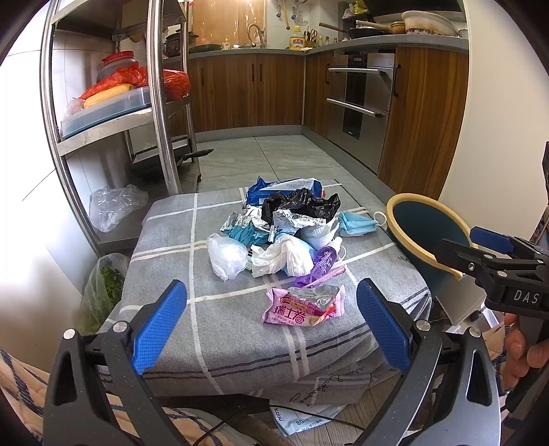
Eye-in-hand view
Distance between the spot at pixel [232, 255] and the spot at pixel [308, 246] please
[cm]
about 12.9 centimetres
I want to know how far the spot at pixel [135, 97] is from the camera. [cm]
about 34.9 centimetres
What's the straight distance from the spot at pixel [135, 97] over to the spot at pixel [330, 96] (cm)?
about 119.9 centimetres
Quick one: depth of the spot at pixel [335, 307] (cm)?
about 25.4 centimetres
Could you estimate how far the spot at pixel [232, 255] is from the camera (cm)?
about 29.2 centimetres
